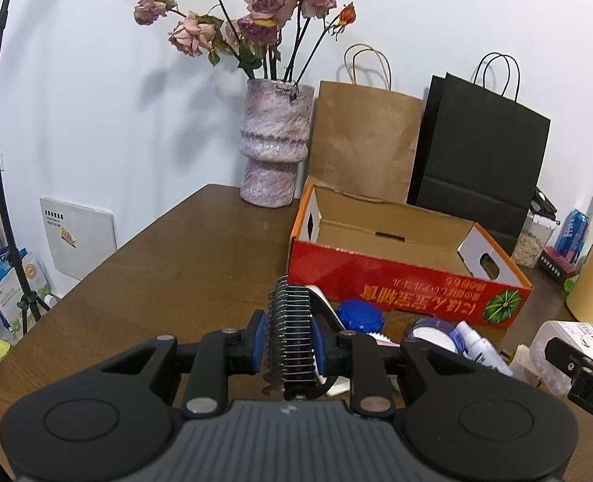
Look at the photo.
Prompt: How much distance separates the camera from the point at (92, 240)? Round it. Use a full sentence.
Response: The camera sees the point at (92, 240) at a depth of 84cm.

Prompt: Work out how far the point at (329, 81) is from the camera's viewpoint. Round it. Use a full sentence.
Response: The camera sees the point at (329, 81) at a depth of 55cm.

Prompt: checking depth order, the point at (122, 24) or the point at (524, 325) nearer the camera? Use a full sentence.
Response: Comparing the point at (122, 24) with the point at (524, 325), the nearer to the camera is the point at (524, 325).

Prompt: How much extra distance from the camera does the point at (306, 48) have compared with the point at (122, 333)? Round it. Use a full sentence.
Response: The range offset of the point at (306, 48) beyond the point at (122, 333) is 28cm.

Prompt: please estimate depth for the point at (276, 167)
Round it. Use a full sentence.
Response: Seen from the camera, the point at (276, 167) lies at a depth of 54cm.

